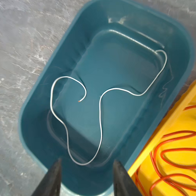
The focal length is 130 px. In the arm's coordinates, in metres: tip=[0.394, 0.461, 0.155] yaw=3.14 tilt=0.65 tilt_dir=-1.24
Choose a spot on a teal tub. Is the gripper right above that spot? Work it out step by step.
Teal tub: pixel (33, 126)
Going straight down, the gripper lands at: (104, 136)
Offset right in the picture ~ -0.112 m
Offset up in the picture ~ 0.017 m
Picture right, in the arm's axes = (cos(yaw), sin(yaw)) = (cos(3.14), sin(3.14)) = (-1.000, 0.002)
Picture up, in the arm's axes = (-sin(yaw), cos(yaw)) = (-0.002, -1.000)
Move = offset right * picture right + offset up * picture up = -0.112 * (-1.000, 0.002) + 0.017 * (-0.002, -1.000) = (0.112, -0.017) m
New position = tip + move = (0.394, 0.461) + (0.112, -0.017) = (0.506, 0.444) m
Length of the move = sqrt(0.112**2 + (-0.017)**2) = 0.113 m
Lined up (within 0.02 m)? 0.113 >= 0.02, so no
